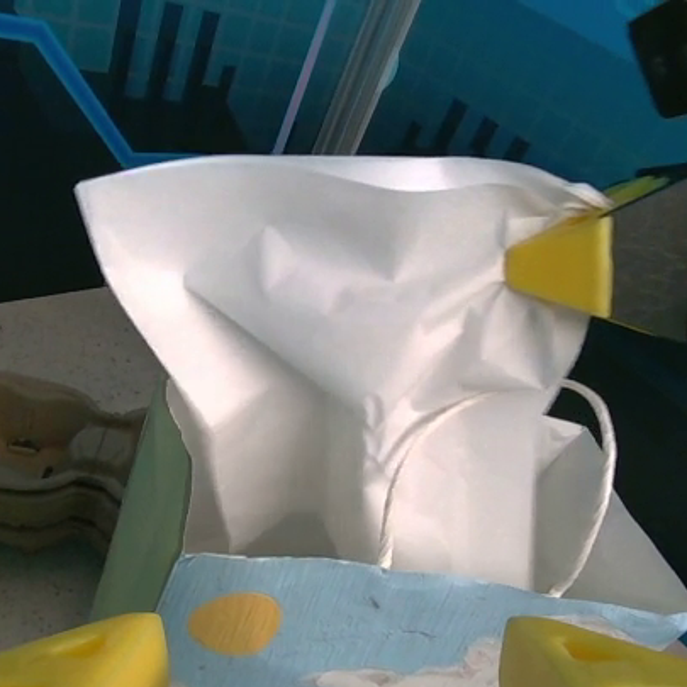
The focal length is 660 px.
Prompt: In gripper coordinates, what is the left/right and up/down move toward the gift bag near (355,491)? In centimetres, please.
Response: Right 0.8 centimetres, down 6.5 centimetres.

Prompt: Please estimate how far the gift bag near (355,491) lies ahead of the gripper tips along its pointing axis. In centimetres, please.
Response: Approximately 13.4 centimetres.

